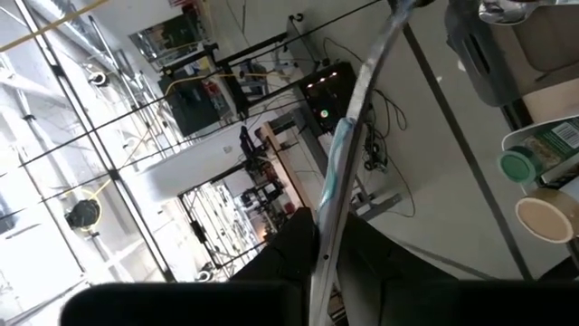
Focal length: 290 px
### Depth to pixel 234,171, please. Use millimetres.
4049 millimetres.

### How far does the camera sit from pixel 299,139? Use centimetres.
294.1 centimetres.

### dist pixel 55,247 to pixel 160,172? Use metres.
1.384 metres.

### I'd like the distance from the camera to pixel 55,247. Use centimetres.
301.7 centimetres.

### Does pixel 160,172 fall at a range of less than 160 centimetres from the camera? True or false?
False.

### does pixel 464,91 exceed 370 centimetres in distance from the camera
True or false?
False.

